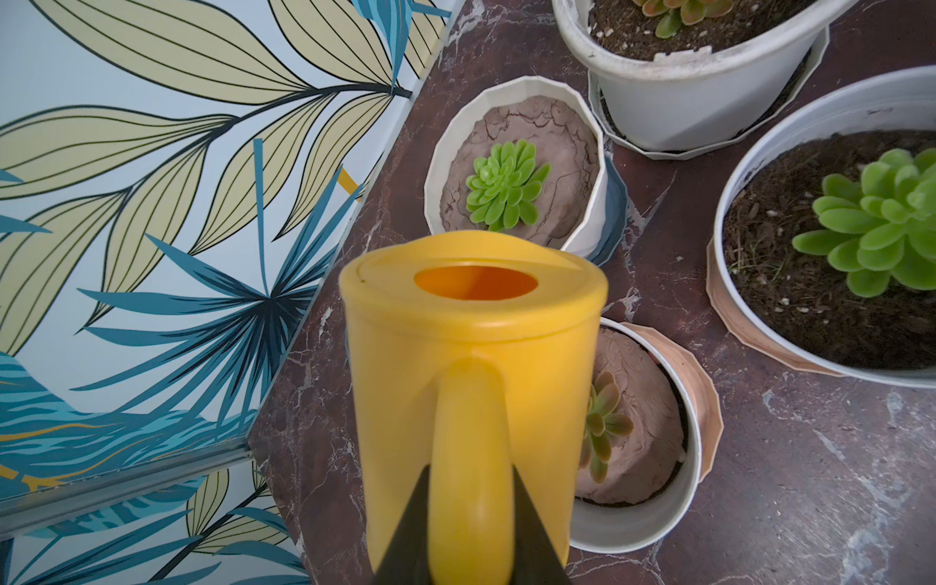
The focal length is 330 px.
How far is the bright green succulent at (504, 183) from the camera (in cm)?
24.0
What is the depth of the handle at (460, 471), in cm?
6.4
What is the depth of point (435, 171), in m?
0.272
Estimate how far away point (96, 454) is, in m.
0.452
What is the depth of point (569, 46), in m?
0.202
